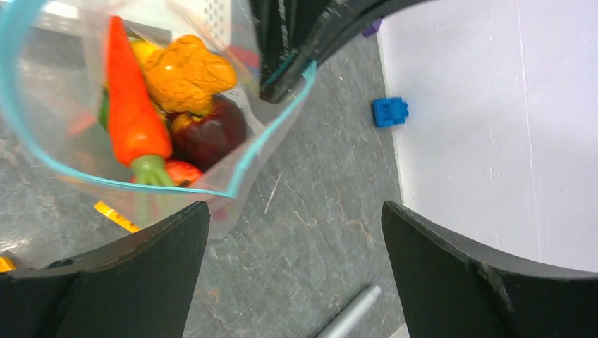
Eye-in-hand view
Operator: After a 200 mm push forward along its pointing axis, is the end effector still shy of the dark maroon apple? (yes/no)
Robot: no
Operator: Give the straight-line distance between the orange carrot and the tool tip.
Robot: 142 mm
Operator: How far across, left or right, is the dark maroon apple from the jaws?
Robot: 76 mm left
